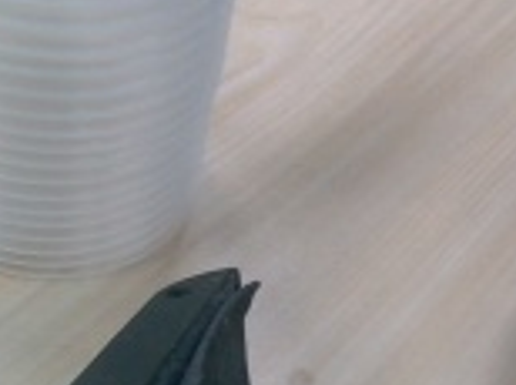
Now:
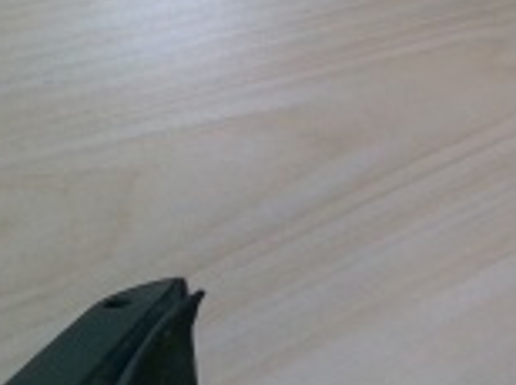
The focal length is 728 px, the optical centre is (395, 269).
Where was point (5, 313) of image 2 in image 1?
out of view
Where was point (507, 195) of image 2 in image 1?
out of view
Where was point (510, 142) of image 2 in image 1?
out of view
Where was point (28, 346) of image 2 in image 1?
out of view
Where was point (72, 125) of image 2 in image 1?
out of view
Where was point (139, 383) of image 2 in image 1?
on the gripper
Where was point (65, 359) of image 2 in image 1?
on the gripper
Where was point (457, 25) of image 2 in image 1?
out of view
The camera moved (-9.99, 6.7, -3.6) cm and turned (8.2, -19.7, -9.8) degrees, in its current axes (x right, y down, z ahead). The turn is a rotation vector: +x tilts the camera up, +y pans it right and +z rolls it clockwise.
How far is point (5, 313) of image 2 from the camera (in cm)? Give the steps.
In image 1: out of view, so can't triangulate
Depth by eye ≈ 14.8 cm
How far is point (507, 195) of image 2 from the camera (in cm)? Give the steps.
In image 1: out of view, so can't triangulate
Depth by eye ≈ 19.2 cm
